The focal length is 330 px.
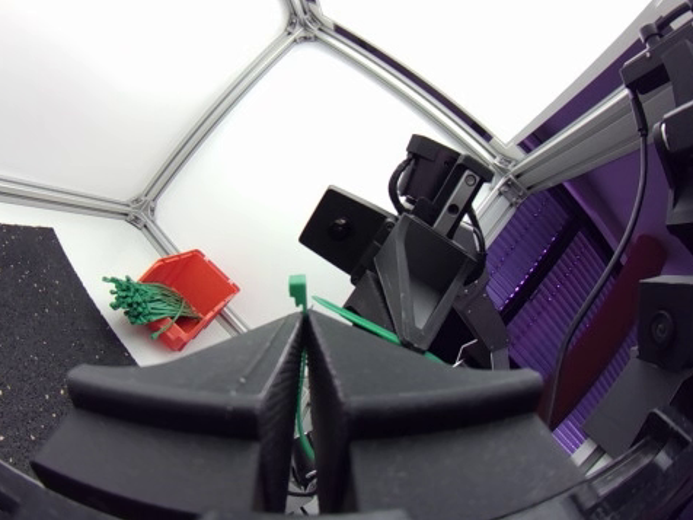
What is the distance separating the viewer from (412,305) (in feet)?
0.437

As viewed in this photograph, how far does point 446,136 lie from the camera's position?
0.774m

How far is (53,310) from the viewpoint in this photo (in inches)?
13.58

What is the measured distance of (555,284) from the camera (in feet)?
7.624

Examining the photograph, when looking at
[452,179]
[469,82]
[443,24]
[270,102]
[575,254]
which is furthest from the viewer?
[575,254]

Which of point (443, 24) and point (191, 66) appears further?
point (191, 66)

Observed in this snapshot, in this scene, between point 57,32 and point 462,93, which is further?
point 462,93

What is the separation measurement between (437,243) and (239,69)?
862 mm

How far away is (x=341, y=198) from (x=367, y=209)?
0.059 ft

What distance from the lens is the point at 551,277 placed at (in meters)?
2.324

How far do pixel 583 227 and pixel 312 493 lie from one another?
2799 millimetres

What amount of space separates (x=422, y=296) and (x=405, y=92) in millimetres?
758

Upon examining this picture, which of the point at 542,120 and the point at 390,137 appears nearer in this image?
the point at 542,120

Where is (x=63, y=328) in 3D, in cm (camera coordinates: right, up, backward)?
(-40.4, -11.1, -34.3)

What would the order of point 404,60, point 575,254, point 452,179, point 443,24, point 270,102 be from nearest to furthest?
point 452,179 < point 443,24 < point 404,60 < point 270,102 < point 575,254

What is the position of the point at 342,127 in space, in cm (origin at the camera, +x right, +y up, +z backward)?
(-0.4, 33.5, -79.3)

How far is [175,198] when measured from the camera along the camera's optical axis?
32.90 inches

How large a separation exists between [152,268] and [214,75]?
1.776ft

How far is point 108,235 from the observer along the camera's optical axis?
0.644 meters

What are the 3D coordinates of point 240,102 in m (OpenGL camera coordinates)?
(-0.287, 0.439, -0.813)

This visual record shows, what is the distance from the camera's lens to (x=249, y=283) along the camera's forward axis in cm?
82.5

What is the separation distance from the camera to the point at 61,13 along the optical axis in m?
0.263

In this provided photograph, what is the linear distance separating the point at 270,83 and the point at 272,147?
197 mm
